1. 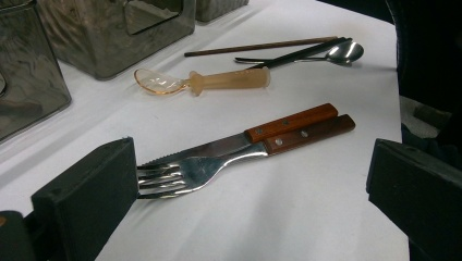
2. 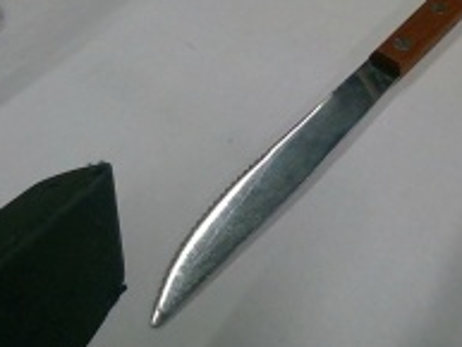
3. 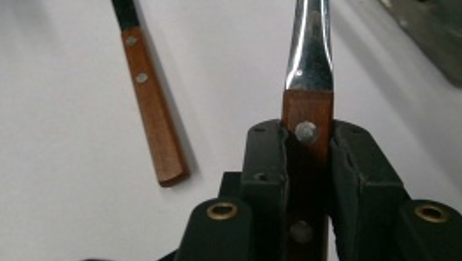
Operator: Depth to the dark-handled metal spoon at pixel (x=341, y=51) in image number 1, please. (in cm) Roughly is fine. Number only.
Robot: 31
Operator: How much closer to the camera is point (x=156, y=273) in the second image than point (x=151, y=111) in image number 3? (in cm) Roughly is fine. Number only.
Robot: 7
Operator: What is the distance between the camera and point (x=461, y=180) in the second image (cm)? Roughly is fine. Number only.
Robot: 15
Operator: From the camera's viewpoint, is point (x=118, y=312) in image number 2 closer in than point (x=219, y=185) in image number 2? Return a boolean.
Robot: True
